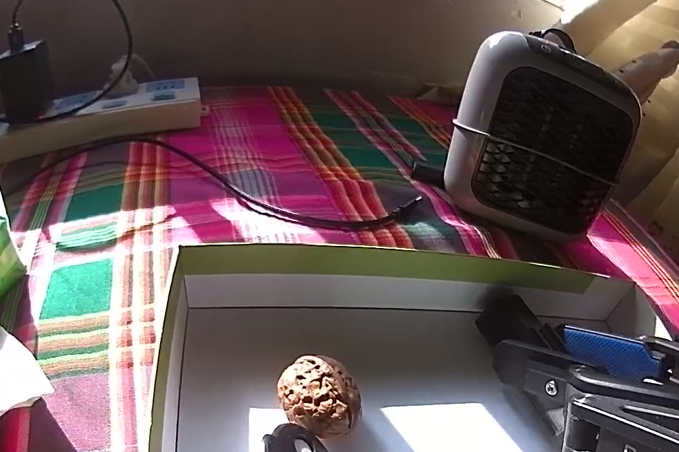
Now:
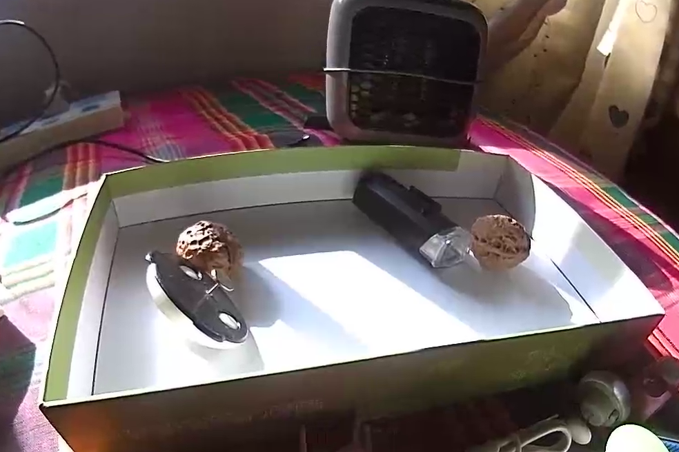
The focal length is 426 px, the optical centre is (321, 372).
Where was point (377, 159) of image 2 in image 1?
[513, 276]
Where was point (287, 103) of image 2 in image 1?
[390, 136]
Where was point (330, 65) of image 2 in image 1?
[464, 122]
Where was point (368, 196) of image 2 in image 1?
[498, 326]
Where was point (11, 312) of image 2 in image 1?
[51, 399]
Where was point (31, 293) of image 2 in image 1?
[77, 375]
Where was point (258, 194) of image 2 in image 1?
[373, 295]
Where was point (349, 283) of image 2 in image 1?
[467, 448]
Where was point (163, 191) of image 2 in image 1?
[258, 272]
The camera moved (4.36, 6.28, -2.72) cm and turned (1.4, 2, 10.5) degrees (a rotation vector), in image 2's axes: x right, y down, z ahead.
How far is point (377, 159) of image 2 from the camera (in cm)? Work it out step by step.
Same point in image 1: (513, 276)
Lens distortion: too large to triangulate
Depth ≈ 21.4 cm
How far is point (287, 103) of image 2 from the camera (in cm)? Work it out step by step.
Same point in image 1: (390, 136)
Lens distortion: too large to triangulate
Depth ≈ 36.3 cm
